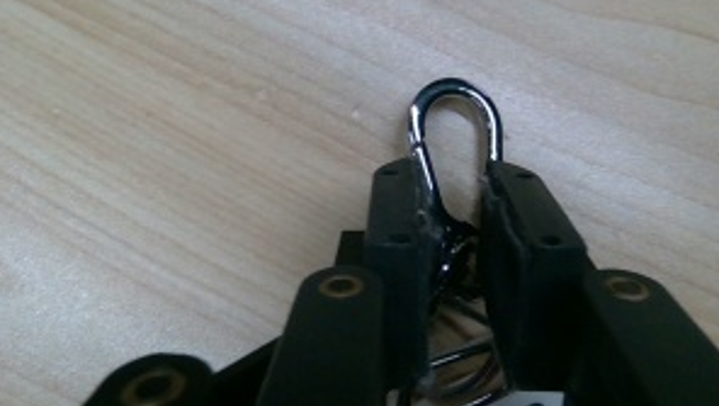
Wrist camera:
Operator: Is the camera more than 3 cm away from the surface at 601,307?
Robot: Yes
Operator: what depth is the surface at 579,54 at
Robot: 11.6 cm
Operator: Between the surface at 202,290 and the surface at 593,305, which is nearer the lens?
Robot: The surface at 593,305
